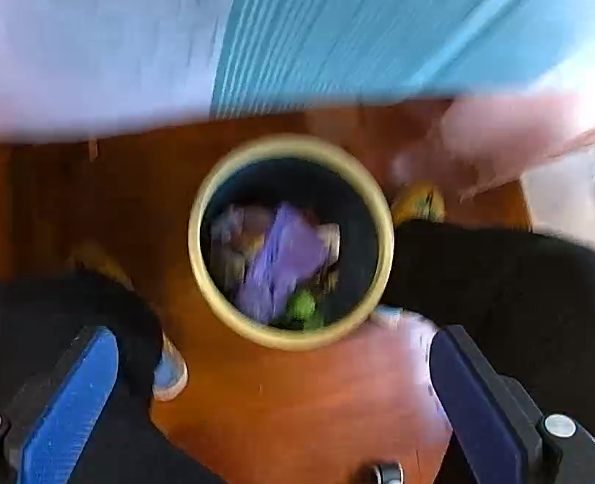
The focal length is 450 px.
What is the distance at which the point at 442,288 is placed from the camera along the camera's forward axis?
55.9 cm

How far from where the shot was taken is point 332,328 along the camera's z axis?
499 mm

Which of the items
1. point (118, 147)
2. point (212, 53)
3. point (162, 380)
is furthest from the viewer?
point (118, 147)

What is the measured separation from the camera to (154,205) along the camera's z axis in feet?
2.339

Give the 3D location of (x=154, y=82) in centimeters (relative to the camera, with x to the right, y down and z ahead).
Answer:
(-6.4, -7.1, 18.6)

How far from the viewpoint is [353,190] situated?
569mm

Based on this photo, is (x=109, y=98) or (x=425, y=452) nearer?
(x=109, y=98)

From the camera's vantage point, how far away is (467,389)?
9.8 centimetres

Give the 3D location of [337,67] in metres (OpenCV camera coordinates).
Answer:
(0.021, -0.087, 0.214)

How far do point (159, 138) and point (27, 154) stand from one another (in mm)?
237

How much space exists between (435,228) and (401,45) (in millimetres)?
478

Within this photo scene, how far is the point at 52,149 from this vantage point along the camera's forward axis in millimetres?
676

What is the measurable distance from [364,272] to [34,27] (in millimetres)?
502

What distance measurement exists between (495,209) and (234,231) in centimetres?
58.8

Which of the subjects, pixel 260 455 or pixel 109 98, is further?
pixel 260 455

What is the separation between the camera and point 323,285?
2.159 ft

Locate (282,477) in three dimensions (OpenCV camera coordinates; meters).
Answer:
(-0.020, 0.398, 0.686)

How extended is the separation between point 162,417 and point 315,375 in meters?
0.259

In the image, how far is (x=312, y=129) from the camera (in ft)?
2.687

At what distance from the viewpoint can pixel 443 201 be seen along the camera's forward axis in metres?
0.866

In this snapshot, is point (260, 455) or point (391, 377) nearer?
point (260, 455)

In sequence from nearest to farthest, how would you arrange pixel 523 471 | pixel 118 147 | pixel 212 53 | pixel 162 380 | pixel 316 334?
pixel 523 471 < pixel 212 53 < pixel 316 334 < pixel 162 380 < pixel 118 147

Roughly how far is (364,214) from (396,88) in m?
0.327
